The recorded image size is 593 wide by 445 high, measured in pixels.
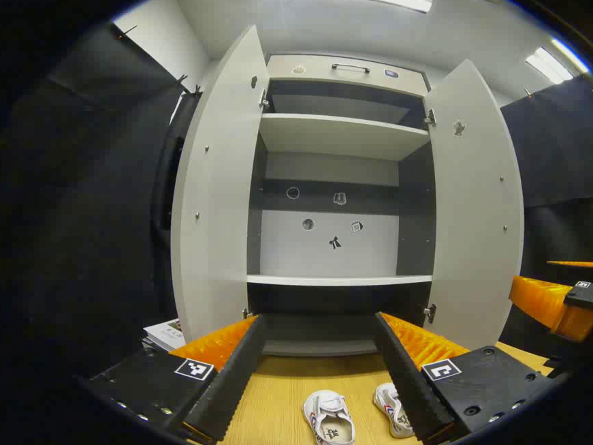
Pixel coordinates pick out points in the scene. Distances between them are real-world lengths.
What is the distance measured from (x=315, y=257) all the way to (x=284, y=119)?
49.9 cm

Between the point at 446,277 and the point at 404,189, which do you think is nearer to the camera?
the point at 446,277

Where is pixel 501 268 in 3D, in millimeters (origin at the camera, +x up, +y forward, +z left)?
(-85, 225, -323)

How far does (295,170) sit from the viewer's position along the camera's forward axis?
29.34 inches

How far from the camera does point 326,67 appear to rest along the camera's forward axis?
495 mm

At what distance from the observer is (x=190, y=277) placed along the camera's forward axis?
0.24 metres

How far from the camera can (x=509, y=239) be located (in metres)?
0.21

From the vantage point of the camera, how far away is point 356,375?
42.2cm

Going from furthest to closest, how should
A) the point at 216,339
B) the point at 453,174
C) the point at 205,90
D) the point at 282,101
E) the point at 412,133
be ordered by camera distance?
the point at 282,101 → the point at 412,133 → the point at 453,174 → the point at 205,90 → the point at 216,339

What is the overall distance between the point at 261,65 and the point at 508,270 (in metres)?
0.70

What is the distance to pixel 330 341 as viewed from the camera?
0.47 metres

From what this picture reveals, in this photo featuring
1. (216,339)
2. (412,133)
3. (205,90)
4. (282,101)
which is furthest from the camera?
(282,101)

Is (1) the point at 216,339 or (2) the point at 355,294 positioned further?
(2) the point at 355,294

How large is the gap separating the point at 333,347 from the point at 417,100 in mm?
830

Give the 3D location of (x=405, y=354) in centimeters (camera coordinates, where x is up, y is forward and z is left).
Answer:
(-7.6, 7.9, -5.1)

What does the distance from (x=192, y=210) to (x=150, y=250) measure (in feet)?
2.68

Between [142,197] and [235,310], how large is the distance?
2.574ft

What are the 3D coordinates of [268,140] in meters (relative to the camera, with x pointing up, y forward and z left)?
(0.297, 0.648, 0.096)

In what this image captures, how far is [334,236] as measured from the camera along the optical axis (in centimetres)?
72.7

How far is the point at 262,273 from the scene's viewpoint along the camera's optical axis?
73.0 centimetres

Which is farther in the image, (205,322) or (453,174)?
(453,174)

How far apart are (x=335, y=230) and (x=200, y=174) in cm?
54.8

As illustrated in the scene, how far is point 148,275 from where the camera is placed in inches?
31.62
